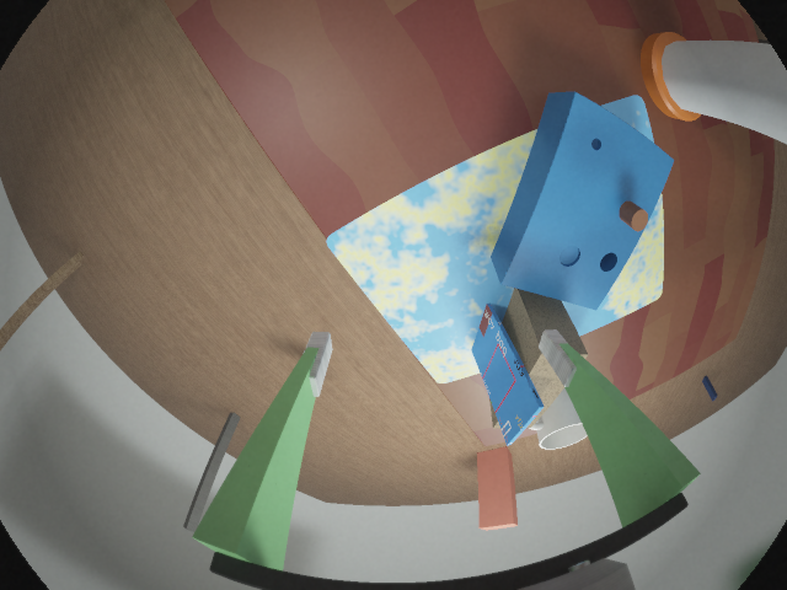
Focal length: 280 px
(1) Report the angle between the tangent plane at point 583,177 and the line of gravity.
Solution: 90°
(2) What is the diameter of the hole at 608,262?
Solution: 2.0 cm
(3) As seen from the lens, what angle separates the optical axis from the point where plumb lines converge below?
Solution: 37°
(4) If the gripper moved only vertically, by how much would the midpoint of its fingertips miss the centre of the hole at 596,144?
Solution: 14.6 cm
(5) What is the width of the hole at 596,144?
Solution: 0.9 cm
